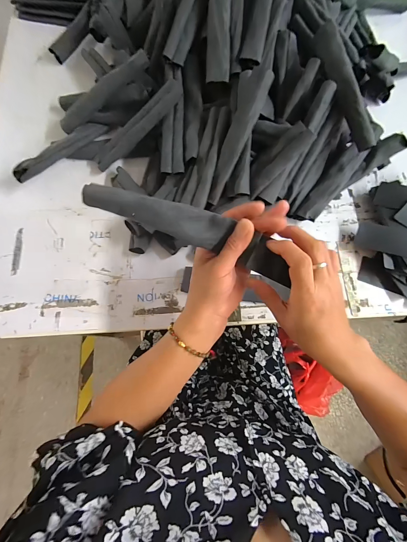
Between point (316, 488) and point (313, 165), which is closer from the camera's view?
point (316, 488)

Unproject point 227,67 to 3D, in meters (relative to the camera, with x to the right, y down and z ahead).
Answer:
(0.036, -0.306, 0.378)

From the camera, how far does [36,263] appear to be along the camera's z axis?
16.03 inches

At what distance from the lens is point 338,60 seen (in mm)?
357

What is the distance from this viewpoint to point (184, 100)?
1.369ft

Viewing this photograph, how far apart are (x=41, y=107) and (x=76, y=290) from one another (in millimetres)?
381

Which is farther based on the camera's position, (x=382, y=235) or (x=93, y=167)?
(x=93, y=167)

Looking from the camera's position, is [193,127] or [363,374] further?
[193,127]

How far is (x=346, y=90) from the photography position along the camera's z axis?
1.188 feet

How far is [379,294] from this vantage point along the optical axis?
40.3cm

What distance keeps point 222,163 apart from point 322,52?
0.707ft

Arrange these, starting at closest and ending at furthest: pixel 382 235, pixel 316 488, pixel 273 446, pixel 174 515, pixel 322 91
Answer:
1. pixel 174 515
2. pixel 316 488
3. pixel 273 446
4. pixel 322 91
5. pixel 382 235

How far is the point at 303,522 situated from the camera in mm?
204

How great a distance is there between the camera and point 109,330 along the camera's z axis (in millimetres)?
378

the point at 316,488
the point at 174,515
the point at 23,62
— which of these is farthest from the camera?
the point at 23,62

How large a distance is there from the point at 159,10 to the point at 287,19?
0.211 meters

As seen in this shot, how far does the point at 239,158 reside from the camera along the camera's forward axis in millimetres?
368

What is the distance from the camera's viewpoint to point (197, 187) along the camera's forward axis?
0.380 meters

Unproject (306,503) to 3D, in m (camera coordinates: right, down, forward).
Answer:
(0.090, 0.203, 0.219)

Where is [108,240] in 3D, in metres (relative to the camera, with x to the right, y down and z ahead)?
(-0.159, -0.051, 0.421)

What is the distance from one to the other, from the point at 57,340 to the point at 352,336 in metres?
1.190

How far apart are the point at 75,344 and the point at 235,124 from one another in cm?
110.2

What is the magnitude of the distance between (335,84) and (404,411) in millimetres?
434
